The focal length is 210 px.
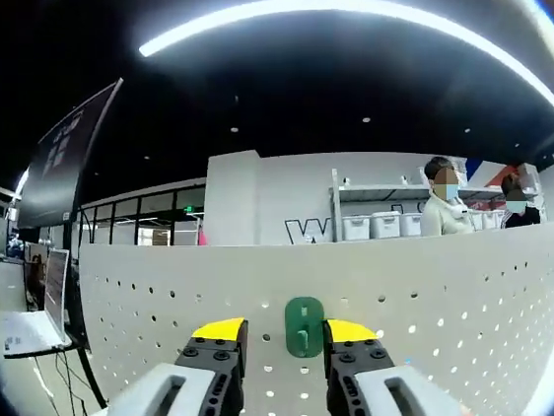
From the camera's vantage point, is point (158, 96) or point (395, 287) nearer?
point (395, 287)

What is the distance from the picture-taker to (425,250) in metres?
0.11

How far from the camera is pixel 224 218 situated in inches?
104.73

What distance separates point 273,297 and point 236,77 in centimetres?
210.1

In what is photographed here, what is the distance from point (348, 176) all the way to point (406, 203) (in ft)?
3.03

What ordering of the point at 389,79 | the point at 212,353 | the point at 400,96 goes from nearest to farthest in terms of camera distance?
the point at 212,353, the point at 389,79, the point at 400,96

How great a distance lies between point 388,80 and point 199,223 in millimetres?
2845

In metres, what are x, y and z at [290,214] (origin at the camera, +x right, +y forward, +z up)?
(0.176, 2.749, -0.084)

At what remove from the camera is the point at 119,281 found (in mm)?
153

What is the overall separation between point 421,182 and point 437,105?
3.321ft

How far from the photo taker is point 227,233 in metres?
2.59

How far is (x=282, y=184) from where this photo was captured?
2.88 metres

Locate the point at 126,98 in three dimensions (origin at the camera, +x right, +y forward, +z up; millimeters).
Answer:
(-1687, 1643, 1277)

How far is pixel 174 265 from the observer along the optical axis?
14.3cm

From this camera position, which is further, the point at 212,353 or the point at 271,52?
the point at 271,52

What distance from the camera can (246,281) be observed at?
13.0 cm

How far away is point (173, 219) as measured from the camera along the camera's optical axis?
359.2 cm
